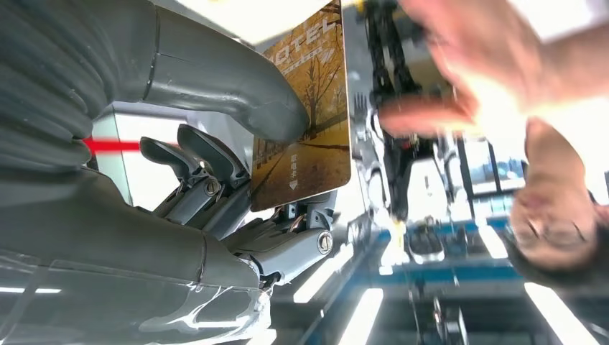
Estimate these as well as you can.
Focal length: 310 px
* **the spot at pixel (386, 99) z distance from camera (meters):** 2.15
